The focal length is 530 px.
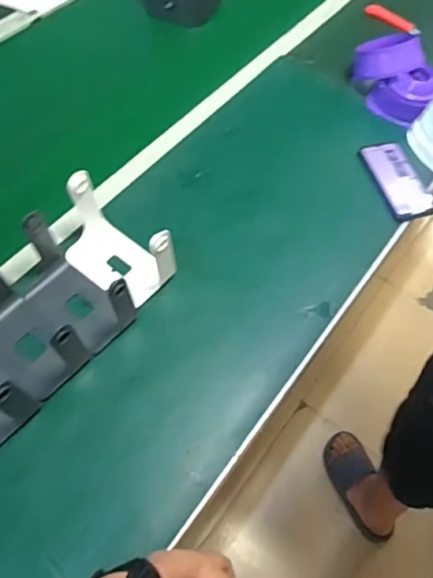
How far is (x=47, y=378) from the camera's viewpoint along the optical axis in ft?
2.32

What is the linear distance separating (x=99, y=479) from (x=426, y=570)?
39.92 inches

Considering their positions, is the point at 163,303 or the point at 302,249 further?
the point at 302,249

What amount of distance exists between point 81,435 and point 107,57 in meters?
0.85

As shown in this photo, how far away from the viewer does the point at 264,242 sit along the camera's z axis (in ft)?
2.87

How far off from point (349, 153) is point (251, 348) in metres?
0.44

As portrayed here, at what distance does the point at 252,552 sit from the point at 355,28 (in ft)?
4.22

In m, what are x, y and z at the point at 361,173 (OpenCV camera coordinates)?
(0.257, -0.206, 0.936)

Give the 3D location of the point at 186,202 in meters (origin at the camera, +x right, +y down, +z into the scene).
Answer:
(-0.049, -0.143, 0.880)

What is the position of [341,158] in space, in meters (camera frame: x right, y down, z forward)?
(0.228, -0.238, 0.959)

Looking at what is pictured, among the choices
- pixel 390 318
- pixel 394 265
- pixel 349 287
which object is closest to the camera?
pixel 349 287

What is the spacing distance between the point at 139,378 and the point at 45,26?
826 millimetres

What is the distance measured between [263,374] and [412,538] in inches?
34.59

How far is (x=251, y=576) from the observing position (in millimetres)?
1363

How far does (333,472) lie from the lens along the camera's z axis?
1452 millimetres

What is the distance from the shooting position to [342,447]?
1465mm

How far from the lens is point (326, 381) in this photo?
1.60 meters

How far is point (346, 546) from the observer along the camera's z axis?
4.499 ft

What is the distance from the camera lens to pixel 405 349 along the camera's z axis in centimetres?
154.7

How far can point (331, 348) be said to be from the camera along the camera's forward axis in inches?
64.75

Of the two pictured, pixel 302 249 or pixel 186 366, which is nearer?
pixel 186 366

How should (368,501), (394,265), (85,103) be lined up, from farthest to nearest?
(394,265)
(368,501)
(85,103)

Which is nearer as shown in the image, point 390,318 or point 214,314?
point 214,314
